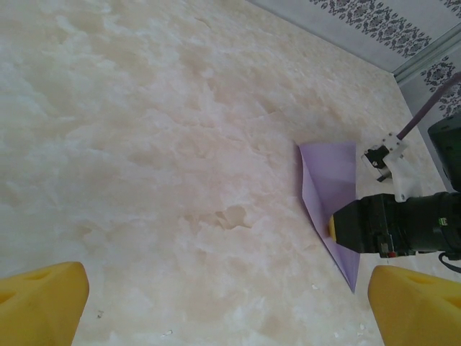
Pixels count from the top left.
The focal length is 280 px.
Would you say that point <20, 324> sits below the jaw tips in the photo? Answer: yes
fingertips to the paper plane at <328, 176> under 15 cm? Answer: no
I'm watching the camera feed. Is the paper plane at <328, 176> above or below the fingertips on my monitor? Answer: above
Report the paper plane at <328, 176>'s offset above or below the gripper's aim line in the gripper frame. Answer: down: 11.5 cm
